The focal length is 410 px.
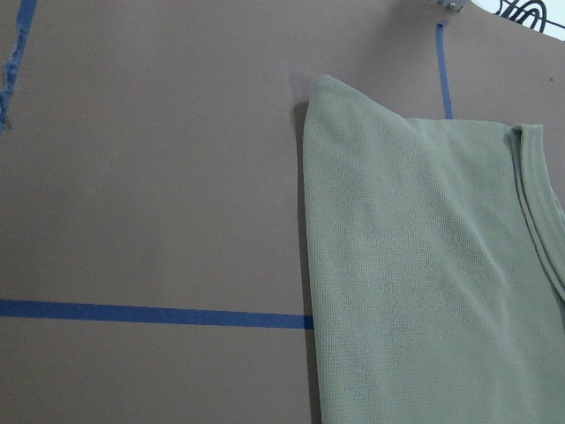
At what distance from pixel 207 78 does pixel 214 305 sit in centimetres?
18.8

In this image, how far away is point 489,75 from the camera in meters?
0.488

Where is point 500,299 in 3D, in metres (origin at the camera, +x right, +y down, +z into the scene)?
(0.201, 0.078, 0.380)

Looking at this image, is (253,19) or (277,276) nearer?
(277,276)

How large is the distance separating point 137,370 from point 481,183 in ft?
1.189

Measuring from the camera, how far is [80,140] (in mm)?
292

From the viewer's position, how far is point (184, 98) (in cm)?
33.2

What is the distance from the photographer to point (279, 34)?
15.33 inches

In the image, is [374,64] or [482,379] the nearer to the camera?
[482,379]

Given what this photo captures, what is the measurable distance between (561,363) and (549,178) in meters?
0.205

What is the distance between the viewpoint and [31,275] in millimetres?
255

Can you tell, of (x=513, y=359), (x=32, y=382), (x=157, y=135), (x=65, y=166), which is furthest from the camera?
(x=513, y=359)

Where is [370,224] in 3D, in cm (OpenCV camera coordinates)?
(7.5, 0.9, 35.4)

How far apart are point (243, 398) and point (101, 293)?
4.62 inches

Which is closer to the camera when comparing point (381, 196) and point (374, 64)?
point (381, 196)

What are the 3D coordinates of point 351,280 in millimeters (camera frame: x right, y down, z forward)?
(55, 53, 329)

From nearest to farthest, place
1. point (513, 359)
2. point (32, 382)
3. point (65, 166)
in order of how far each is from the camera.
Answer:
point (32, 382), point (65, 166), point (513, 359)

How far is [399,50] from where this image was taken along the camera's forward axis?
0.443 metres

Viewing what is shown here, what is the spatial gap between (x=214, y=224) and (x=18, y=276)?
0.129 meters

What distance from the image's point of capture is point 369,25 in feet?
1.438

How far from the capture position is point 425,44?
0.462m

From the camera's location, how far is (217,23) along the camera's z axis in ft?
1.203

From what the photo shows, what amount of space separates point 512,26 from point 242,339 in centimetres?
53.4
